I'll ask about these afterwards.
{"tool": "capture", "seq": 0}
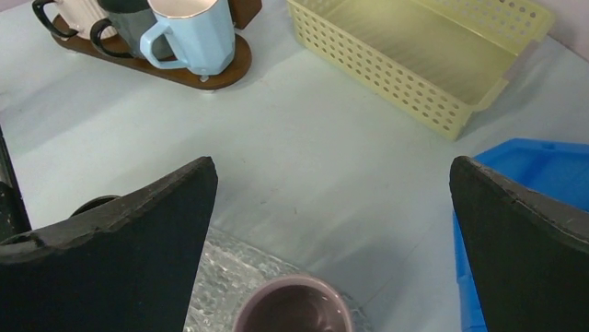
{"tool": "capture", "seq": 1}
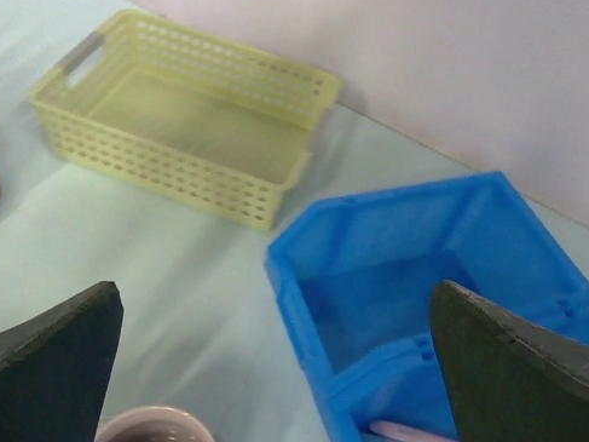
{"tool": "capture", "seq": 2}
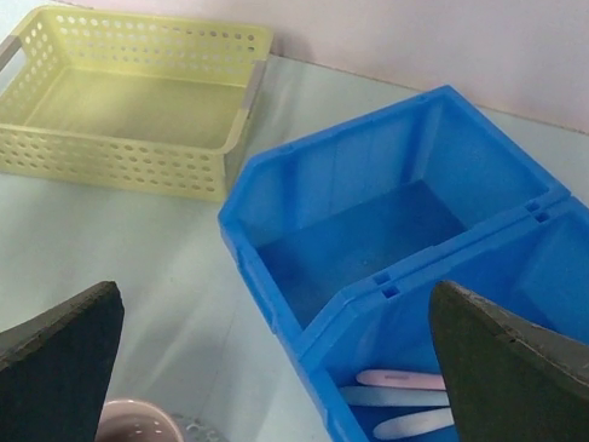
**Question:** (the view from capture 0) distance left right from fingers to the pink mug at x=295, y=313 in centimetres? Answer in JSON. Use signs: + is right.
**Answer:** {"right_cm": -3.3}

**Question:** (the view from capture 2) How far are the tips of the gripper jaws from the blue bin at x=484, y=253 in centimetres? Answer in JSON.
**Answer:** {"result_cm": 25.8}

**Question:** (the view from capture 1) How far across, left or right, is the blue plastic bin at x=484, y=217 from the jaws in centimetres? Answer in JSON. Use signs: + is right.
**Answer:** {"right_cm": 21.1}

